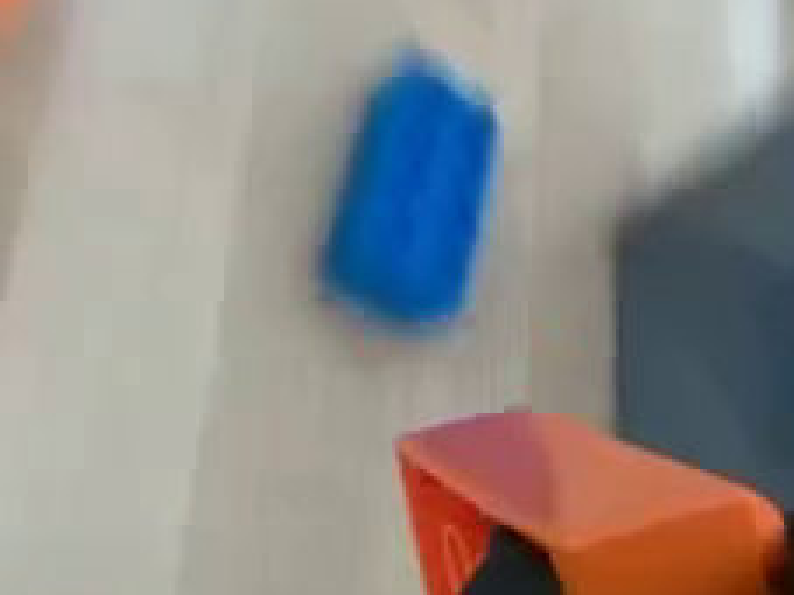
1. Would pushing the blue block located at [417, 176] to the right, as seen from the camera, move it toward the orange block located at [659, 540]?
Yes
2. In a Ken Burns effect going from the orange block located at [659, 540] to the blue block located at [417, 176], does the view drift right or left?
Left
